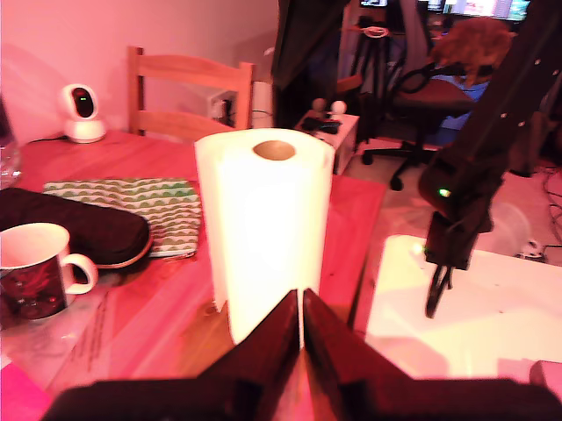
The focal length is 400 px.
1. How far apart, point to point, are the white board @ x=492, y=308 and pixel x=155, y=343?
15.7 in.
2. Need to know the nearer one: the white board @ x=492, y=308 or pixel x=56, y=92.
The white board @ x=492, y=308.
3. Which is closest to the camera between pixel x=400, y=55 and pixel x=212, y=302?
Pixel x=212, y=302.
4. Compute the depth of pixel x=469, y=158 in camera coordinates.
16.6 in.
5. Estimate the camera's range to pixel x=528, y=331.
18.2 in.
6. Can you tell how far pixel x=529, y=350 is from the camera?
17.3 in.
